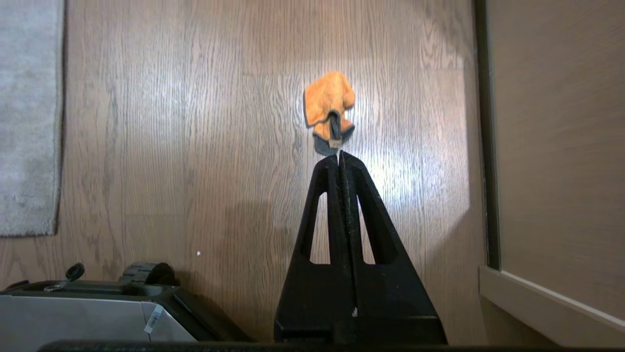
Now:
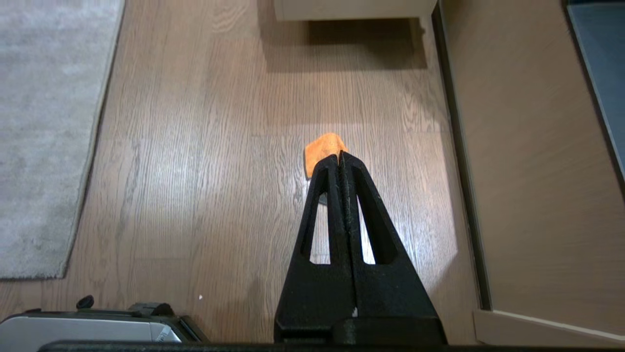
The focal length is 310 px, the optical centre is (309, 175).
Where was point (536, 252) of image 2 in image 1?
[563, 223]
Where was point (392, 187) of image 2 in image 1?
[403, 136]
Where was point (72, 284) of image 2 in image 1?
[65, 240]
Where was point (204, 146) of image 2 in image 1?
[189, 89]
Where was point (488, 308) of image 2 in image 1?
[496, 267]
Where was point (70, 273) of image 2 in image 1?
[61, 229]
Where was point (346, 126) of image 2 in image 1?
[353, 62]
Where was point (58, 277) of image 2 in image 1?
[50, 234]
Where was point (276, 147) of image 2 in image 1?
[271, 89]
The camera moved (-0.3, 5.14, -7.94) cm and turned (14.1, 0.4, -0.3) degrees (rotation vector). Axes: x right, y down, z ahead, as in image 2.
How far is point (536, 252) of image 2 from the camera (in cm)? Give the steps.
Same point in image 1: (563, 223)
Lens distortion: too large to triangulate
Estimated depth ≈ 48.3 cm
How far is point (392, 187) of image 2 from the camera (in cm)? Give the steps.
Same point in image 1: (403, 136)
Lens distortion: small
With the camera's turn undone = (403, 136) rotated by (-14.1, -0.4, 0.3) degrees = (401, 213)
Parallax in y = 213 − 187 = 26 px
Pixels from centre = 213 − 175 = 38 px
Depth = (focal length × move down − pixels from centre × move ahead) / parallax = (310 × 5.14 − 38 × (-7.94)) / 26 = (1593.4 − (-301.72)) / 26 = 1895.12 / 26 = 72.9 cm
